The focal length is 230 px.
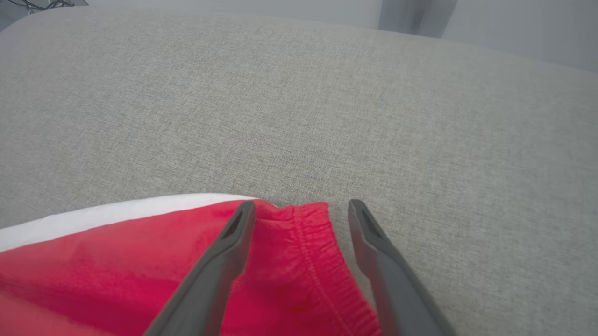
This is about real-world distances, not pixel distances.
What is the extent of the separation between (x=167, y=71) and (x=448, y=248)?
24.4 cm

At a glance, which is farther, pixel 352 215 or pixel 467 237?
pixel 467 237

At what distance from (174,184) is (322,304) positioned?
11.5 cm

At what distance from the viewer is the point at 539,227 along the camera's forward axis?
0.121m

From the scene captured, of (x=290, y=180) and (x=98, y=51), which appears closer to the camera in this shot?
(x=290, y=180)

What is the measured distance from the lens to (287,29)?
21.2 cm

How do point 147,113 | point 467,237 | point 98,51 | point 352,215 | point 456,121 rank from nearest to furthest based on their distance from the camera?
1. point 352,215
2. point 467,237
3. point 456,121
4. point 147,113
5. point 98,51

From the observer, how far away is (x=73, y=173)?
0.162m

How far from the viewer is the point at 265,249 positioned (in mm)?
112

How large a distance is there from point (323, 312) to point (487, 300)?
8.3cm

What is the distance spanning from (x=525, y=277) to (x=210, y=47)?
0.894 feet

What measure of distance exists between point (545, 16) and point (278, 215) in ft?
1.628

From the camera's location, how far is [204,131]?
0.543 feet

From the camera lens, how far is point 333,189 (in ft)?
0.456

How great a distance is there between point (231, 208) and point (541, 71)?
0.249m

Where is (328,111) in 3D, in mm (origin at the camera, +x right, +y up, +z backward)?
(21, 40, -164)

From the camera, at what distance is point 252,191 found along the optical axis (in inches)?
5.64

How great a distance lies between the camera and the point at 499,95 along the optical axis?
163mm

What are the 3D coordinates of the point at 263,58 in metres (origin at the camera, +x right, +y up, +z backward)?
(-0.030, 0.092, -0.195)

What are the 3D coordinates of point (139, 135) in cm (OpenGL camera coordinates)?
(-11.9, 2.4, -17.0)

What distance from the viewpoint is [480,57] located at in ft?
0.587

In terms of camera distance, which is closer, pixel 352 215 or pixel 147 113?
pixel 352 215

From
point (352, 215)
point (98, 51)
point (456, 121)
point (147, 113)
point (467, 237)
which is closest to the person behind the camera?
point (352, 215)
